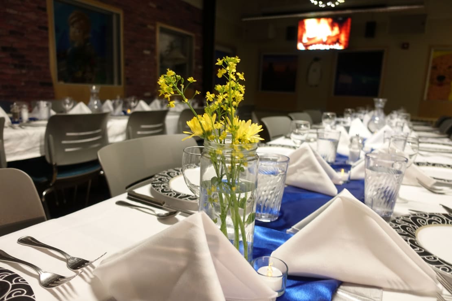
**Ignore everything else; how wide is the clear glass vase located at <231, 191>? Tell me briefly.**
Something like 8.1 cm.

**longest dimension the clear water glass located at <270, 186>
Tell me briefly.**
Around 13.0 cm, longest side.

**Which is closest to the camera between the clear water glass located at <270, 186> and the white cloth napkin located at <354, 249>? Tell me briefly.**
The nearer one is the white cloth napkin.

**Not the length, the width: how wide is the butter knife located at <153, 202>? Tell me briefly.**
The butter knife located at <153, 202>: about 1.7 cm.

